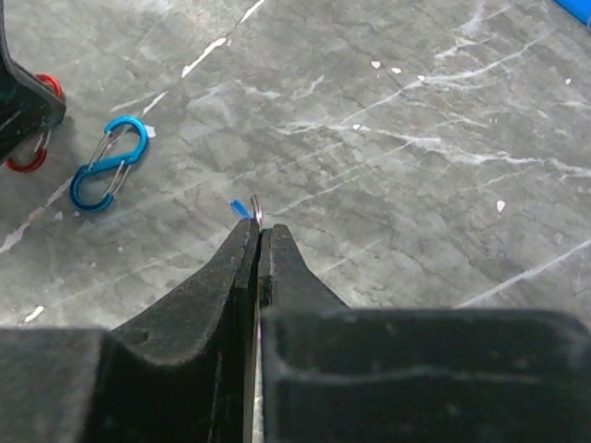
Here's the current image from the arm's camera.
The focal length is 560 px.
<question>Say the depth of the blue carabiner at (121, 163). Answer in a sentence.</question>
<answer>The blue carabiner at (121, 163) sits about 27.5 cm away.</answer>
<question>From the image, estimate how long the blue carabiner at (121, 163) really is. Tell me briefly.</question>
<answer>Looks like 5.2 cm.</answer>
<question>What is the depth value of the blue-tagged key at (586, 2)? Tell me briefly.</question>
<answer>About 28.6 cm.</answer>
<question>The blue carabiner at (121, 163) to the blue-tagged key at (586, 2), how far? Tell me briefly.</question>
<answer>Looks like 25.0 cm.</answer>
